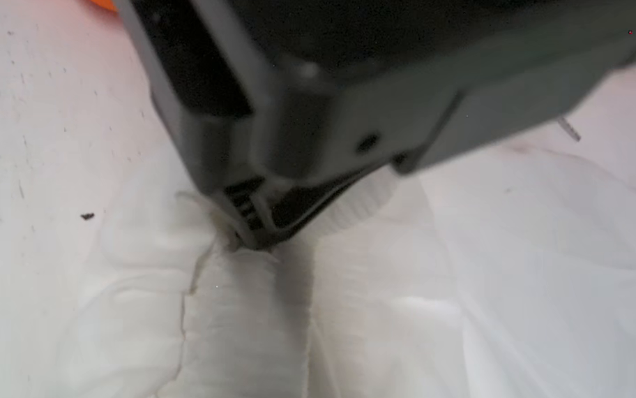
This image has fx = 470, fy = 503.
<question>Could you estimate how far pixel <627, 366> is from the camera?</question>
<answer>27.9 centimeters.</answer>
<question>So how far away from us is pixel <629, 313> in this picture?</question>
<answer>29.5 centimeters.</answer>
<question>Which is further off, pixel <562, 246> or pixel <35, 240>?</question>
<answer>Pixel <562, 246>.</answer>
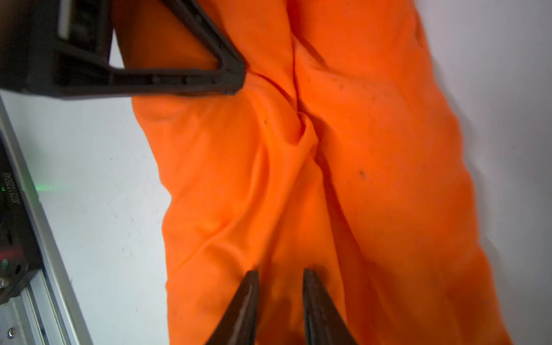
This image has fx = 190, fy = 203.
<question>Could you estimate how far the orange shorts seen at <373, 179> is from the camera?</question>
<answer>9.9 centimeters.</answer>
<question>So how far away from us is pixel <114, 251> in this picture?</question>
<answer>16.9 centimeters.</answer>
<question>Which is further off, pixel <448, 114> or pixel <53, 226>?</question>
<answer>Pixel <53, 226>.</answer>
